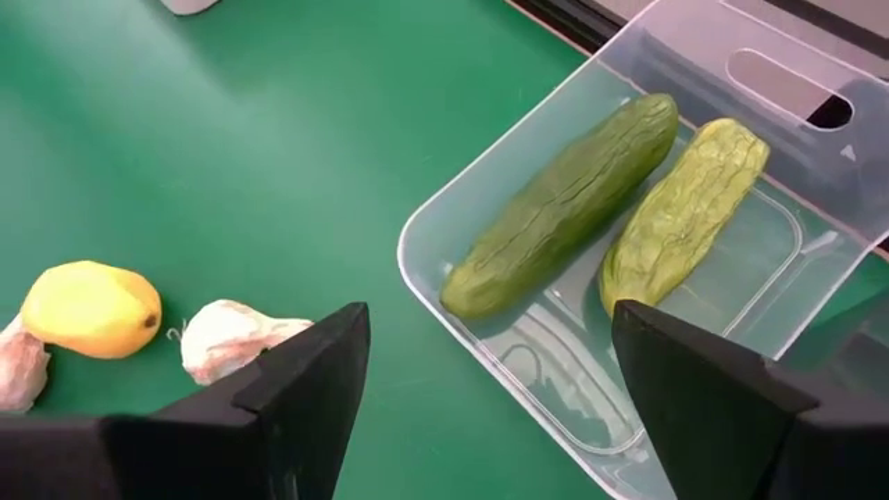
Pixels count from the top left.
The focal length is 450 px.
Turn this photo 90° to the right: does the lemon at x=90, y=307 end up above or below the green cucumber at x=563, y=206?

above

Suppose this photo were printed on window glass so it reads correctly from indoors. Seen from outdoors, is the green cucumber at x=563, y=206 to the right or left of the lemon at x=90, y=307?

left

